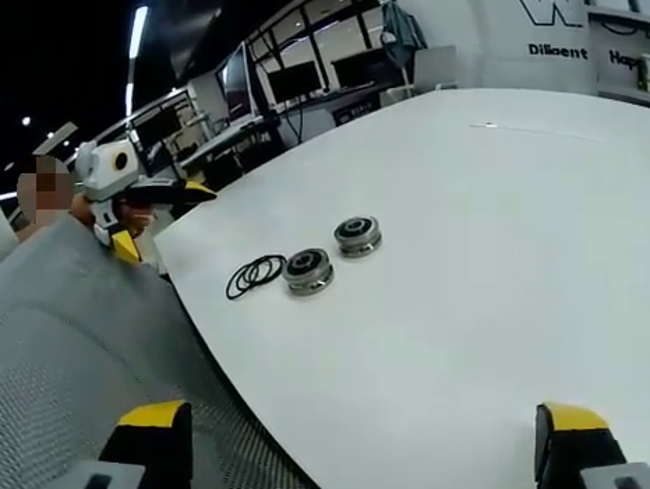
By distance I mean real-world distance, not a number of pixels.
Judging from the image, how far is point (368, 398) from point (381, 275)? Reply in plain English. Looks like 0.105 metres.
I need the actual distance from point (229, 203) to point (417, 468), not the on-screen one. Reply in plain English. I'd say 0.544 metres.
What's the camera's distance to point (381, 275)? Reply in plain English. Its depth is about 0.229 metres.
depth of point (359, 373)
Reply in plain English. The depth is 0.162 metres.
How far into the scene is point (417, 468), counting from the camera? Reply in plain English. Looks like 0.103 metres.
